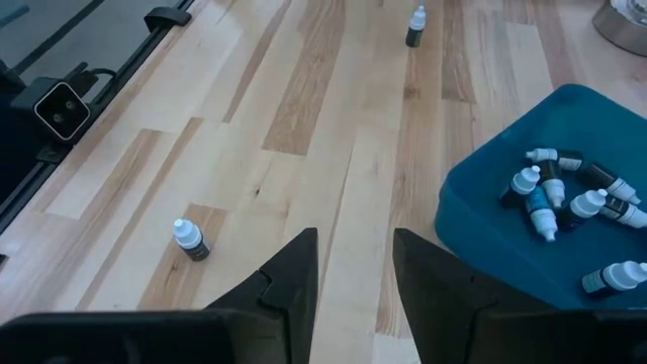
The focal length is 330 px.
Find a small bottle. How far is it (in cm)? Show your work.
Position in the image: (187, 234)
Opposite edges: (180, 245), (200, 232)
Apparent size = √((200 − 180)² + (245 − 232)²) = 24 px
Actual size ≈ 1.7 cm
Distance from the camera = focal length × actual size ÷ apparent size = 330 × 1.7 ÷ 24 = 23.4 cm
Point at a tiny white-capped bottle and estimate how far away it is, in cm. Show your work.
Position in the image: (587, 203)
Opposite edges: (558, 225), (606, 191)
Apparent size = √((606 − 558)² + (225 − 191)²) = 59 px
Actual size ≈ 4.5 cm
Distance from the camera = focal length × actual size ÷ apparent size = 330 × 4.5 ÷ 59 = 25.2 cm
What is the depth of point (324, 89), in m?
0.382
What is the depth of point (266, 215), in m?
0.290
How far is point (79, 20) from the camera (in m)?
1.875
